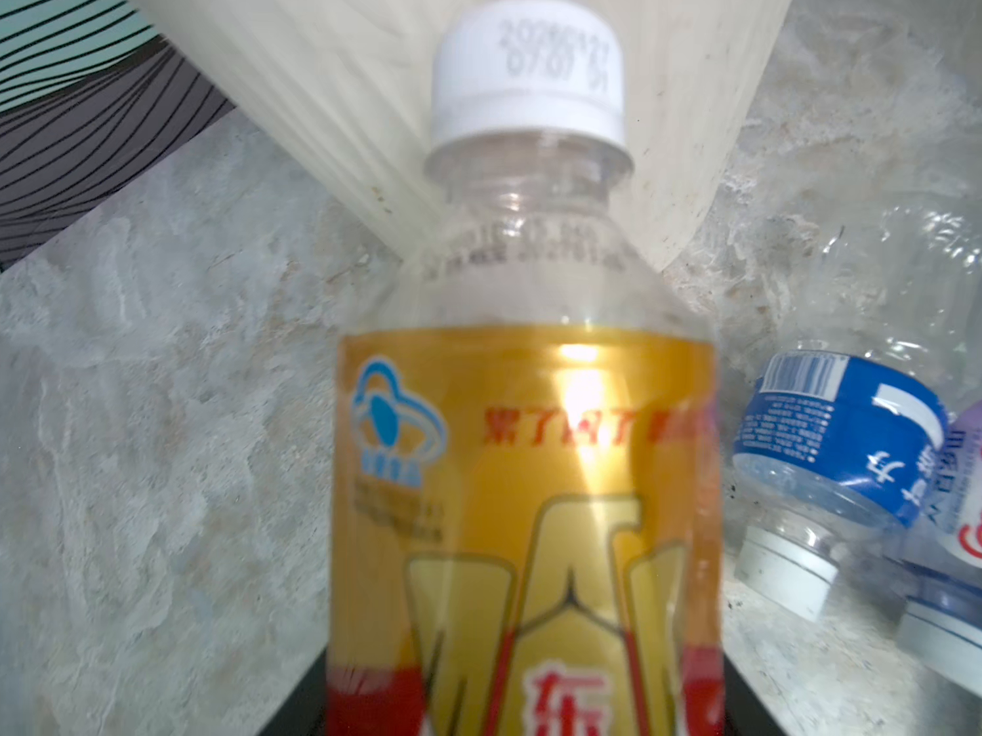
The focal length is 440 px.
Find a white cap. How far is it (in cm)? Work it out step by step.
Location: (781, 570)
Endpoints: (771, 599), (796, 544)
Size in the image = √((796 − 771)² + (599 − 544)²) = 60 px
Physical size ≈ 2.1 cm
Distance from the camera = focal length × physical size / size in the image = 440 × 2.1 / 60 = 15.4 cm
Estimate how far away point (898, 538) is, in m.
0.158
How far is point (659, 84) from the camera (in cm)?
12.1
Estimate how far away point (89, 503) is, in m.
0.302
